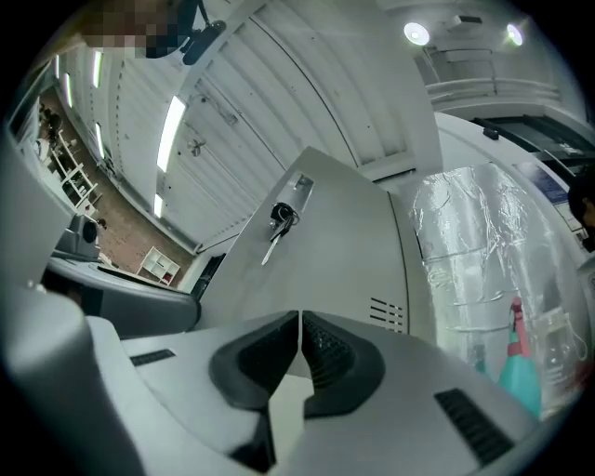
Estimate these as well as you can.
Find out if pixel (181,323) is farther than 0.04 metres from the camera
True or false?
True
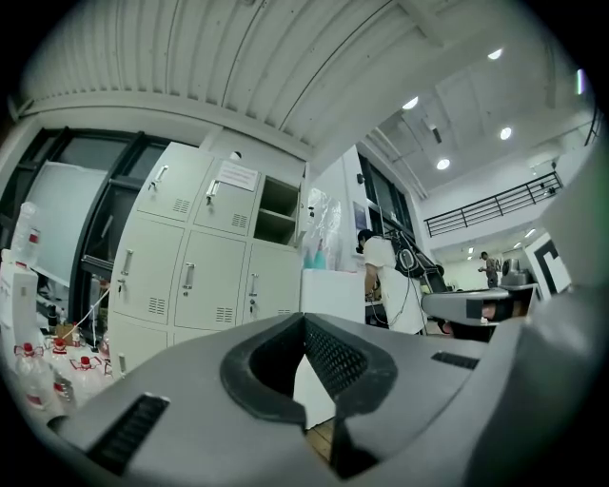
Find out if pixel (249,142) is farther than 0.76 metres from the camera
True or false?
True
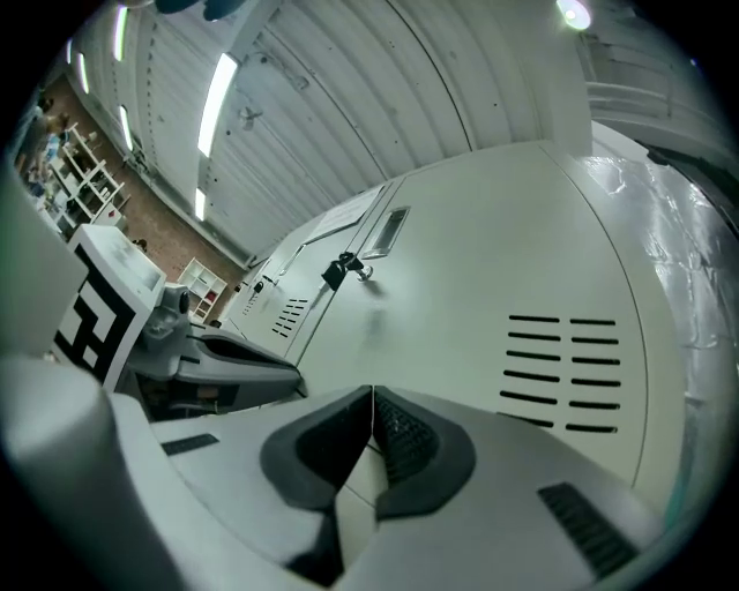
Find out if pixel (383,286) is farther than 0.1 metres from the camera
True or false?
True
